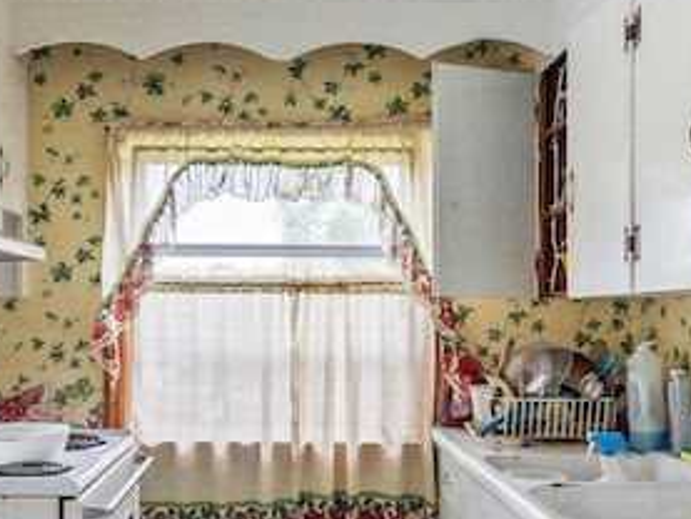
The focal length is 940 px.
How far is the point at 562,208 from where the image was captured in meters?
2.86

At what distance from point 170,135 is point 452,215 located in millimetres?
971

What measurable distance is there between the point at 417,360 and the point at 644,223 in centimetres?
112

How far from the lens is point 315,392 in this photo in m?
3.12

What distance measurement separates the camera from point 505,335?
3235mm

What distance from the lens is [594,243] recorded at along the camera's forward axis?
2513 millimetres

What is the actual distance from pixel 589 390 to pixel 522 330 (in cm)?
45

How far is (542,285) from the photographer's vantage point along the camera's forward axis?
301 centimetres

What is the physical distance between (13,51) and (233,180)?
827 mm

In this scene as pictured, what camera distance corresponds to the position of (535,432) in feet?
8.95

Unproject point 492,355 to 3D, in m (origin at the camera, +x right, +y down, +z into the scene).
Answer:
(0.49, 0.33, 3.23)

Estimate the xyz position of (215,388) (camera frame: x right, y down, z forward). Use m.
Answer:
(-0.44, 0.43, 3.10)

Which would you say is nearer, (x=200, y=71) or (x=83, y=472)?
(x=83, y=472)

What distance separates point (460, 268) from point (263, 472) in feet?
3.04

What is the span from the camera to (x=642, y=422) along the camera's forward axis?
2529 mm

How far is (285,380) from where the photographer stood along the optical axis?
312 centimetres

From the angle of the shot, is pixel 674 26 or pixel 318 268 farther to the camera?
pixel 318 268

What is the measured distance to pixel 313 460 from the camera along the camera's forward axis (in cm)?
313

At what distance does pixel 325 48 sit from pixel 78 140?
895 mm

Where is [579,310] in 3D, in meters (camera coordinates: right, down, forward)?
(0.78, 0.18, 3.28)

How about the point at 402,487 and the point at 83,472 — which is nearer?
the point at 83,472
